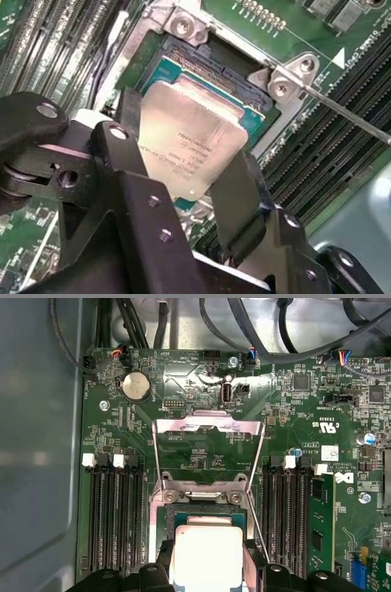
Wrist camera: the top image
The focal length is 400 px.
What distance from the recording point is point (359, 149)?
0.607 feet

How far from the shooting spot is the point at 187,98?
0.141 metres

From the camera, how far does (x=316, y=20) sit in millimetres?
158

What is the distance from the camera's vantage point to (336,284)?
0.364 feet

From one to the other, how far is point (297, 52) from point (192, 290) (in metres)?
0.120

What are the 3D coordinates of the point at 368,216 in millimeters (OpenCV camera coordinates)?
(78, 32, 188)

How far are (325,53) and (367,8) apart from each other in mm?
21

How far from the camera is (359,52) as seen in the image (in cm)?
16.5

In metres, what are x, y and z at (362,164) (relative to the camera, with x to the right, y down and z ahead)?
(0.074, 0.008, 0.186)

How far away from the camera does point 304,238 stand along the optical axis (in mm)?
121

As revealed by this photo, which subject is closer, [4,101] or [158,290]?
[158,290]

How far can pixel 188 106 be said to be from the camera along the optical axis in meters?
0.143

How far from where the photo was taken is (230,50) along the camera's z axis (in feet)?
0.520

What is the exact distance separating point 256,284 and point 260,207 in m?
0.037

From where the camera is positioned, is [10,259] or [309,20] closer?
[309,20]

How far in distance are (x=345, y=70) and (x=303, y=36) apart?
0.024m

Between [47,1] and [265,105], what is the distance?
0.304 feet

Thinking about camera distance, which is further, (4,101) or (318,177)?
(318,177)

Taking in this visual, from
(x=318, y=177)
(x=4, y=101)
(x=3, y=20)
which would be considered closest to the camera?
(x=4, y=101)

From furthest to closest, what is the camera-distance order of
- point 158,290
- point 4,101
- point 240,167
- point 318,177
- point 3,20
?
point 318,177 > point 240,167 > point 3,20 > point 4,101 > point 158,290

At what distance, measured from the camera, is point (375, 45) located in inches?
6.46

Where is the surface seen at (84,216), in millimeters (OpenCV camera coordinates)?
(-30, 19, 106)

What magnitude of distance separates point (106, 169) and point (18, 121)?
2.4 cm
